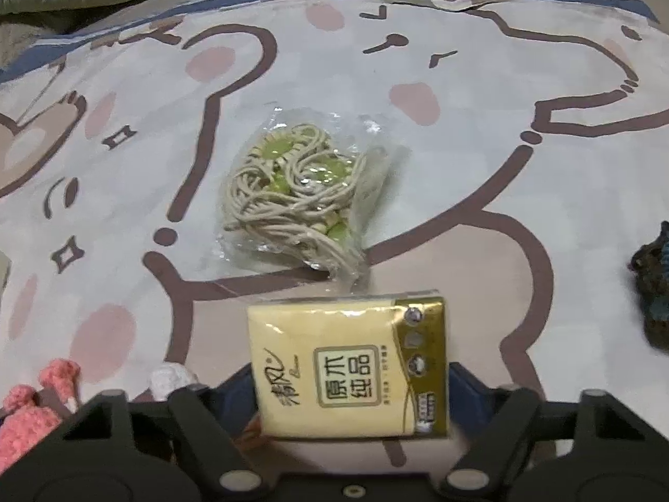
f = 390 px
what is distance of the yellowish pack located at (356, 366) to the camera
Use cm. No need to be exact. Around 12 cm.
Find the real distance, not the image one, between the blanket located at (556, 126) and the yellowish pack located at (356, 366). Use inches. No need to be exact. That's roughly 8 in.
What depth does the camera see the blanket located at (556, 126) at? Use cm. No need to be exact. The depth is 22 cm.
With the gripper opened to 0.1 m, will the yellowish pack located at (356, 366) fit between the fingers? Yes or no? yes
